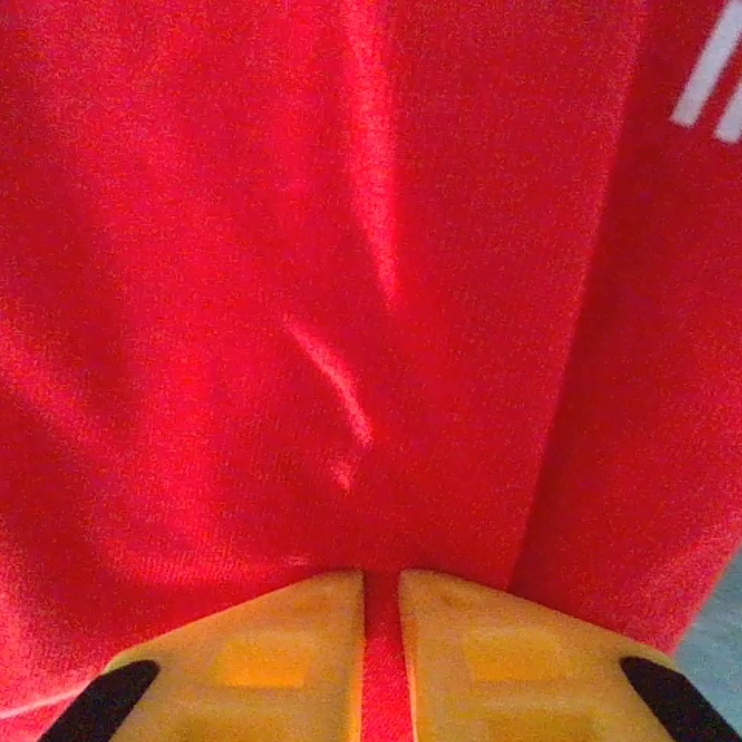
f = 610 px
Is the gripper's aim off the red t-shirt at (279,292) by no more than 30 millimetres?
Answer:
Nope
Suppose you drive the end effector forward by 20 millimetres. Would you still come up short of the red t-shirt at (279,292)?
Answer:
Nope
